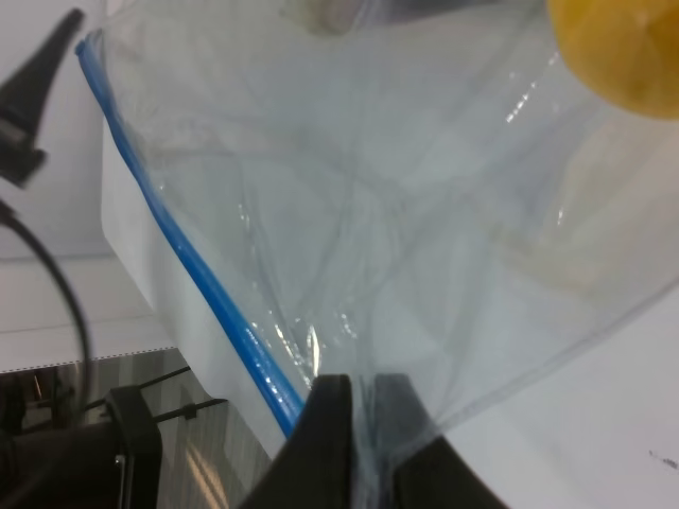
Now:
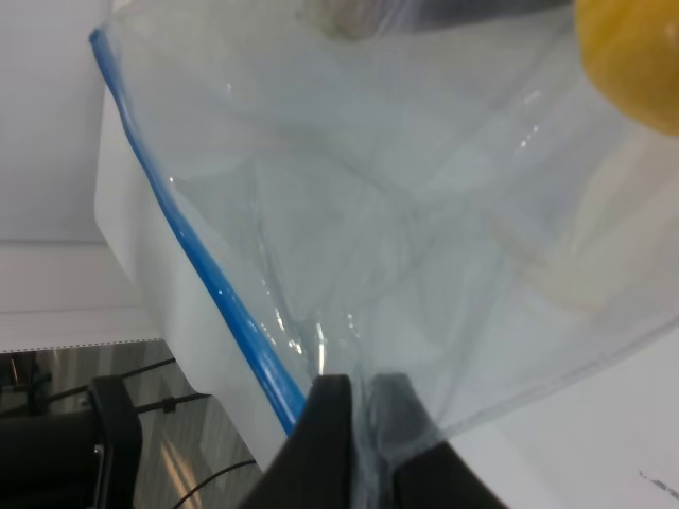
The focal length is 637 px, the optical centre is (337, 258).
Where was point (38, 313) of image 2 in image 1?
[54, 329]
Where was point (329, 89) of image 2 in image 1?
[319, 91]
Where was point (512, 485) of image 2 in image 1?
[520, 474]
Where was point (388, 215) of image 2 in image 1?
[384, 213]
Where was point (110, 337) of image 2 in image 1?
[126, 348]
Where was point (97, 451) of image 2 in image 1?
on the gripper
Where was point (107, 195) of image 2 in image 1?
[114, 209]
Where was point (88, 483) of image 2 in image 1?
on the gripper
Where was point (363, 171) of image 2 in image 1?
[357, 170]
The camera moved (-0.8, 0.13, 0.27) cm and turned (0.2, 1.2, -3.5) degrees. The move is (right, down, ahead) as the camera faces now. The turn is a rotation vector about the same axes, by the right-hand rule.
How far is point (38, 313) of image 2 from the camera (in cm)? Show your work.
Match in image 1: (54, 329)
Lens distortion: small
Corrected for the turn = (54, 329) rotated by (-0.2, -1.2, 3.5) degrees = (34, 314)
Disparity in x = 34 − 38 = -4 px, too small to triangulate
Depth by eye ≈ 93.0 cm
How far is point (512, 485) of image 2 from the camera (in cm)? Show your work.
Match in image 1: (520, 474)
Lens distortion: small
Corrected for the turn = (520, 474) rotated by (-0.2, -1.2, 3.5) degrees = (492, 486)
Disparity in x = 492 − 512 = -20 px
Pixels from centre = 492 − 337 = 155 px
Depth = (focal length × move right − pixels from centre × move ahead) / disparity = (637 × (-0.8) − 155 × 0.27) / (-20) = (-509.6 − 41.85) / (-20) = -551.45 / (-20) = 27.6 cm
